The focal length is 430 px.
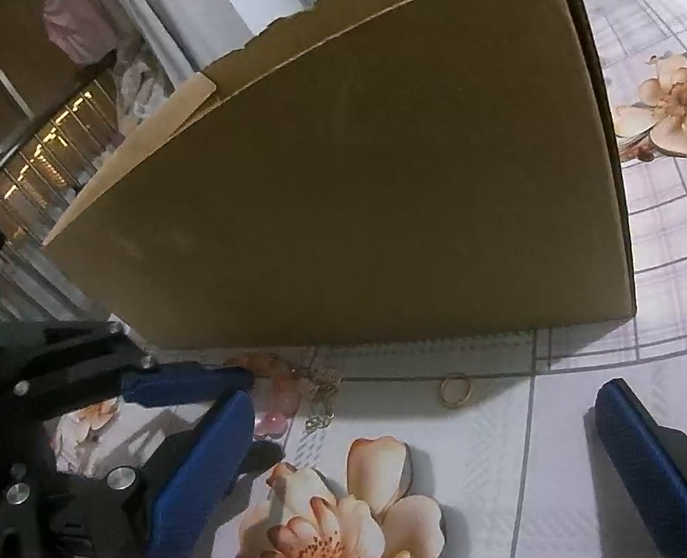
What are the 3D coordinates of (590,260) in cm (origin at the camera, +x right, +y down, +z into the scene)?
(6.4, -0.5, 9.8)

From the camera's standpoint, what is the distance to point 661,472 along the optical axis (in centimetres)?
6.0

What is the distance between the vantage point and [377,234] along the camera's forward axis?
0.114m

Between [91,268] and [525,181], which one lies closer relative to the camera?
[525,181]

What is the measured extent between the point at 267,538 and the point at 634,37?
33.9 cm

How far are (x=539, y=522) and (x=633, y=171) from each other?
14.4 centimetres

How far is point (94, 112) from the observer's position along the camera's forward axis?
7.663ft

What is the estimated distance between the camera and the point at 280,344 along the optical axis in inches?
8.23

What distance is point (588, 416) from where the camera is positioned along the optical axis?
0.106 m

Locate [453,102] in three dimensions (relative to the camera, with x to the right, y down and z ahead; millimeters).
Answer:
(20, -33, 74)

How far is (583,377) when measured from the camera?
114 millimetres

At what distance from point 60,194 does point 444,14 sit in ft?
9.313

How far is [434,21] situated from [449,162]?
0.033 meters

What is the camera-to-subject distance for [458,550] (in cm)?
10.5

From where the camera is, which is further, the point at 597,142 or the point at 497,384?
the point at 497,384

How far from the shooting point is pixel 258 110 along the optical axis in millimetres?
89

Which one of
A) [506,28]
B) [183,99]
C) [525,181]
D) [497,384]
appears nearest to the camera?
[506,28]

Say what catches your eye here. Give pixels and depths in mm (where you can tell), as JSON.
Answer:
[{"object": "cardboard box", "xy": [370, 201], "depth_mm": 104}, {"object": "wardrobe", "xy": [9, 90]}, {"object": "bracelet", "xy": [280, 403]}]
